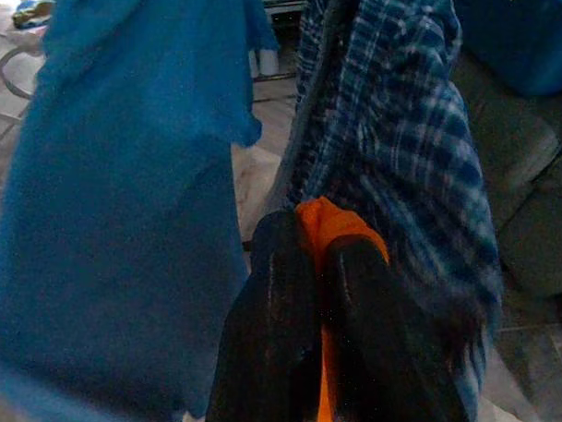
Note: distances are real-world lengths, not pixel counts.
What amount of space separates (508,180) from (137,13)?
0.708m

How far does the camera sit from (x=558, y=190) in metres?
0.671

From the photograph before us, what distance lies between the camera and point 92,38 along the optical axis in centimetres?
21.0

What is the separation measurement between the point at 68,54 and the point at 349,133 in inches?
6.31

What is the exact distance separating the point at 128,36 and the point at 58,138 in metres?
0.080

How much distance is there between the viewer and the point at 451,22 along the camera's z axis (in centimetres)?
20.0

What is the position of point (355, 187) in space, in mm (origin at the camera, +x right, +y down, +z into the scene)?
(46, -14, 232)

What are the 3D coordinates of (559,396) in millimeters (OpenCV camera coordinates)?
(554, 369, 733)

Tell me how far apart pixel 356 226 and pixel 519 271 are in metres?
0.915

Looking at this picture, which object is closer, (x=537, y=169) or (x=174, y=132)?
(x=174, y=132)

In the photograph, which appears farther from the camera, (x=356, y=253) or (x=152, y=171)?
(x=152, y=171)

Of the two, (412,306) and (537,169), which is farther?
(537,169)

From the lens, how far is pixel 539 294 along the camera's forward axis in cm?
79.3

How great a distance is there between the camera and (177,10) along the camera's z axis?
0.266 m

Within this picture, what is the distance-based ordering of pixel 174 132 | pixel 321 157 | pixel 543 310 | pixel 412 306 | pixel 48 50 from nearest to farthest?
pixel 412 306, pixel 48 50, pixel 321 157, pixel 174 132, pixel 543 310

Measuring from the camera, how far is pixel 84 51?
0.210 m

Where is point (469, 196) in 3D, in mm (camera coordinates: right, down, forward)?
(83, -6, 163)

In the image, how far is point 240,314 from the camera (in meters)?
0.063

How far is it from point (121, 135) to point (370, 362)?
10.11 inches

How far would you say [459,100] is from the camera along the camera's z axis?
0.175 meters

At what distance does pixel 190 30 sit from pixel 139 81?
6.4 cm

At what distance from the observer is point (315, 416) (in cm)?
6.5

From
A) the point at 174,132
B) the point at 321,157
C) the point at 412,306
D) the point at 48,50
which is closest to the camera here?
the point at 412,306
